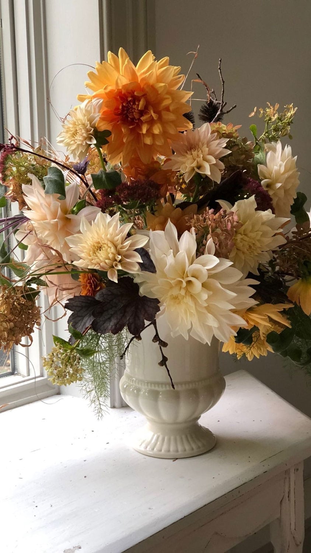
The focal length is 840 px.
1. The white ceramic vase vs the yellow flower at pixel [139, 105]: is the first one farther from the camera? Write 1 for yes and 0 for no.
1
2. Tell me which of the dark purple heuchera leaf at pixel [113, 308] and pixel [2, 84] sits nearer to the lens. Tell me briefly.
the dark purple heuchera leaf at pixel [113, 308]
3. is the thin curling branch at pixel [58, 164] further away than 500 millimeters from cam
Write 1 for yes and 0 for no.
1
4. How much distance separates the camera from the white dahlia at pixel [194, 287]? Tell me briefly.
Estimated at 1067 millimeters.
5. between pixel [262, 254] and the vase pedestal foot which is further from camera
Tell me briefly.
It would be the vase pedestal foot.
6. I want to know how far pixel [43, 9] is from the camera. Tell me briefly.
It's about 1591 millimeters away.
